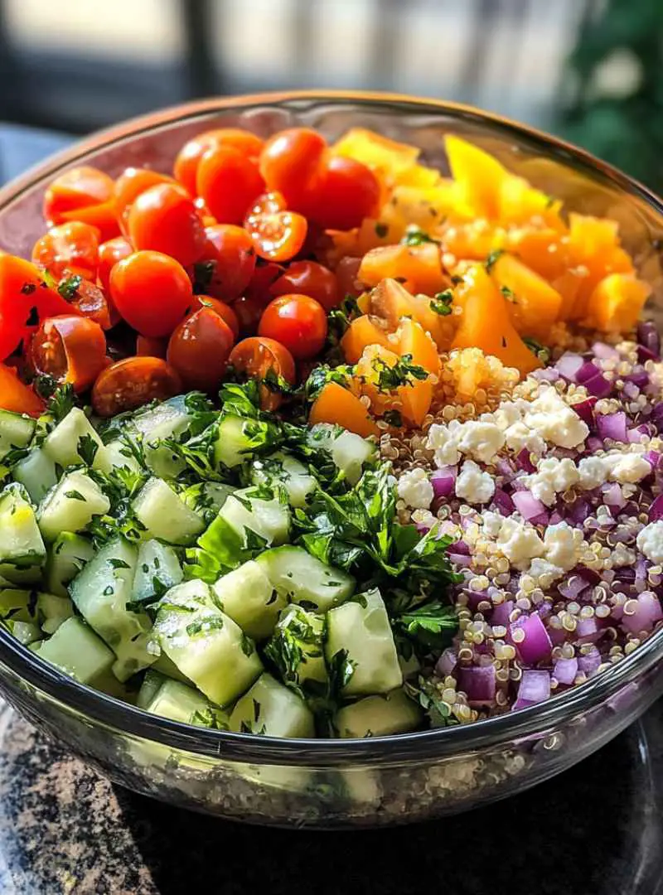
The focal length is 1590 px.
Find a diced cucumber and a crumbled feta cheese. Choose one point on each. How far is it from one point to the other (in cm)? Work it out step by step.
Diced cucumber: at (112, 606), depth ≈ 36.7 cm
Crumbled feta cheese: at (555, 420), depth ≈ 40.8 cm
Difference in the image plane ≈ 11.7 cm
Depth difference = 40.8 − 36.7 = 4.1 cm
Total distance = √(difference in the image plane² + depth difference²) = √(11.7² + 4.1²) = 12.4 cm
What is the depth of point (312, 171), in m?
0.468
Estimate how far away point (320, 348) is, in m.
0.444
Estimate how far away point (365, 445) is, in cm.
40.9
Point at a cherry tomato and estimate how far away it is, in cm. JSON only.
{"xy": [133, 384], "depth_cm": 42.8}
